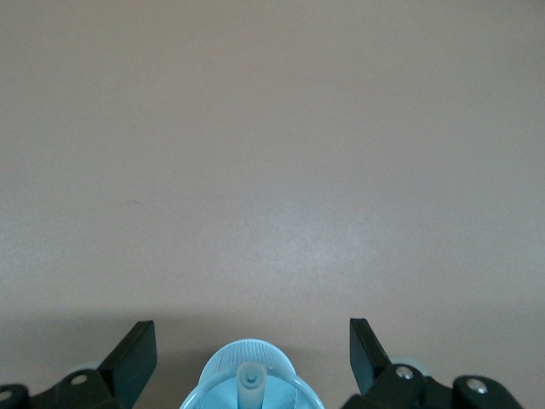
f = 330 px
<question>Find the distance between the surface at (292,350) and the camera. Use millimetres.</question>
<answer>273 millimetres</answer>
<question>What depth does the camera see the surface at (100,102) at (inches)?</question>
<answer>12.1 inches</answer>
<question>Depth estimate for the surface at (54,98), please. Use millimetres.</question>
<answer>303 millimetres</answer>
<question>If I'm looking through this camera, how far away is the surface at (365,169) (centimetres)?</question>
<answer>31.8 centimetres</answer>
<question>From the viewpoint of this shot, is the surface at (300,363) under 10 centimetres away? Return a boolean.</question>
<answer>false</answer>
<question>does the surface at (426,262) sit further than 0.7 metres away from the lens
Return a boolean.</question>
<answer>false</answer>
